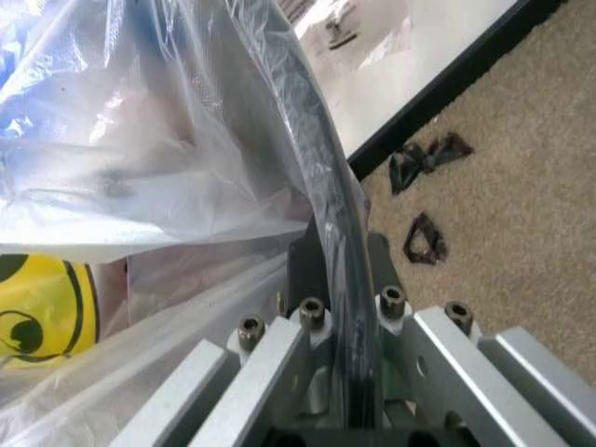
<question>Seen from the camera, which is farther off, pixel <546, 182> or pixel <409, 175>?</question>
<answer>pixel <409, 175></answer>
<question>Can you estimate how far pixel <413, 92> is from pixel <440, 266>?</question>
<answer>20.6 cm</answer>
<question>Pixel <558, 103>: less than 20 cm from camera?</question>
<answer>no</answer>
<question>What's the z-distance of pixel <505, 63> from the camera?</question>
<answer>43.7 cm</answer>
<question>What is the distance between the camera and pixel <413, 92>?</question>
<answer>47.2 cm</answer>
